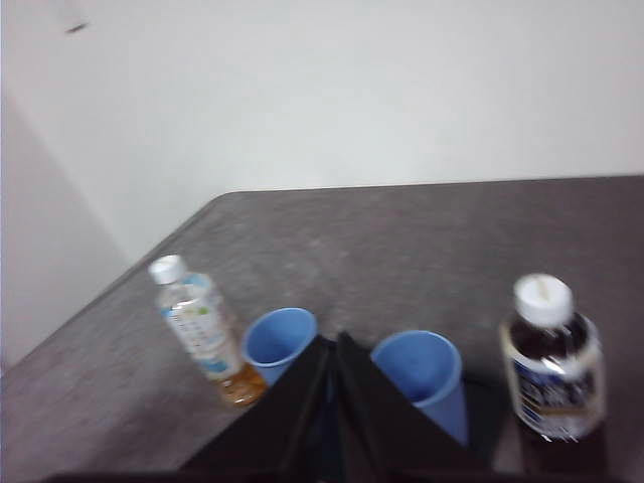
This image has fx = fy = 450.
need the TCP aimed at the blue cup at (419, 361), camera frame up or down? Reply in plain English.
For the jaws to point directly at the blue cup at (419, 361), the camera frame direction is down.
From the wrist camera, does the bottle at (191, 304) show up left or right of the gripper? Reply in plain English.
From the hand's current position, the bottle at (191, 304) is to the left.
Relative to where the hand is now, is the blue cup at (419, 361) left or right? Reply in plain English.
To bring the tool in line with the blue cup at (419, 361), nudge it right.
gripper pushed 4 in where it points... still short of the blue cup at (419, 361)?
yes
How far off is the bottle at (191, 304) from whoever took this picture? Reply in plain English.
In this image, the depth of the bottle at (191, 304) is roughly 18.6 in.
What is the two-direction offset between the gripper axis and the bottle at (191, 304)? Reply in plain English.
In the gripper's frame, pointing the fingers straight at the bottle at (191, 304) calls for a shift of 5.7 in left and 6.4 in down.
